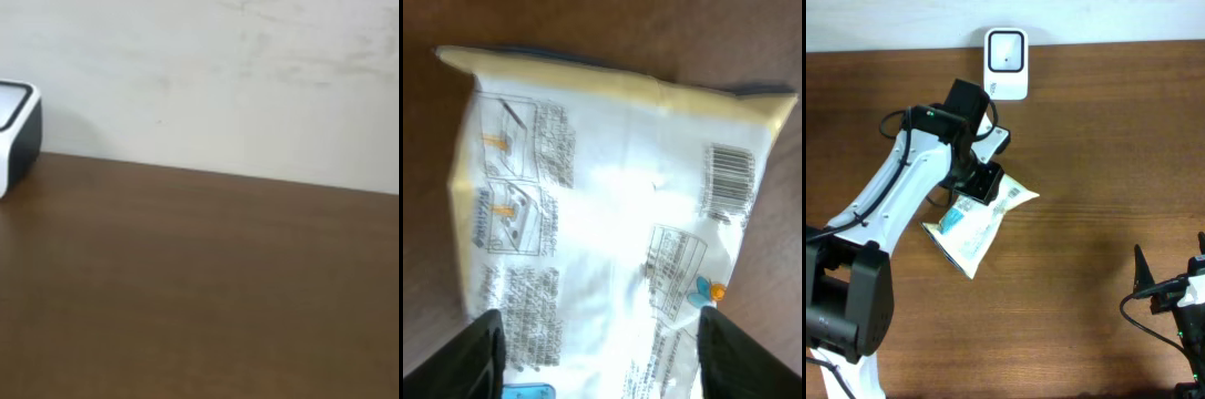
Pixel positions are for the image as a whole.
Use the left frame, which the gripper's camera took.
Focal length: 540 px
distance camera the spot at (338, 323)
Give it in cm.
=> ~40.7 cm
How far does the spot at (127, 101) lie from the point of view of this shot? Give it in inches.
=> ~23.9 in
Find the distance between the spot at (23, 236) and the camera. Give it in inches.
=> ~18.3 in
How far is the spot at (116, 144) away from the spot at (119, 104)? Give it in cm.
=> ~4.8 cm
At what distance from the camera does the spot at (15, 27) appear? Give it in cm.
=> ~58.1 cm
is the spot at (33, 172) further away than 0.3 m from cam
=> Yep
